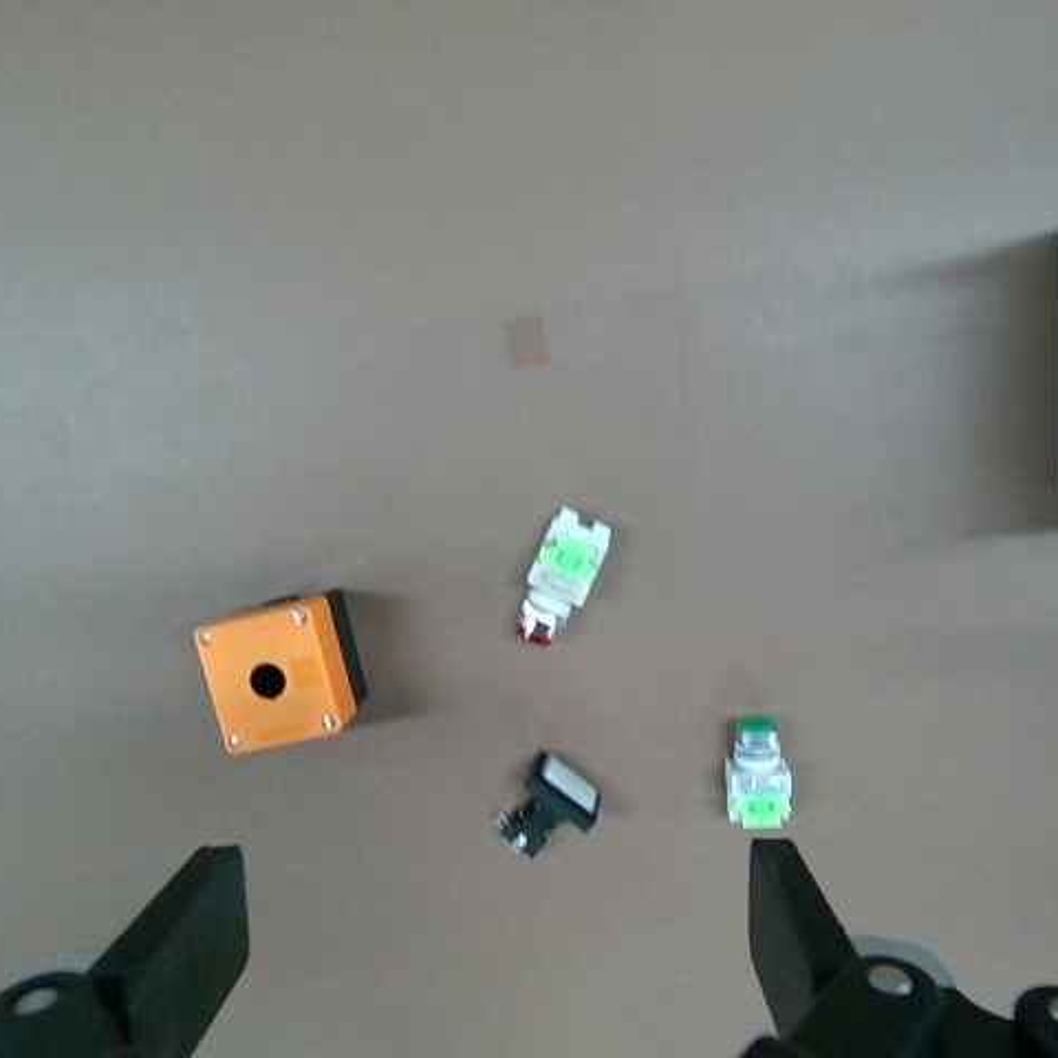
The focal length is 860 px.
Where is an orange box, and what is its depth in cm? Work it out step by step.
Pixel: (283, 673)
Edges: (210, 692), (355, 654)
Apparent span = √((355 - 210)² + (692 - 654)²) = 150 px
True span ≈ 8.6 cm
Depth = focal length × true span / apparent span = 860 × 8.6 / 150 = 49.3 cm
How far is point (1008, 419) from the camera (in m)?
0.520
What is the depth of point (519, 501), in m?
0.538
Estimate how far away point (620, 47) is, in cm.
50.1
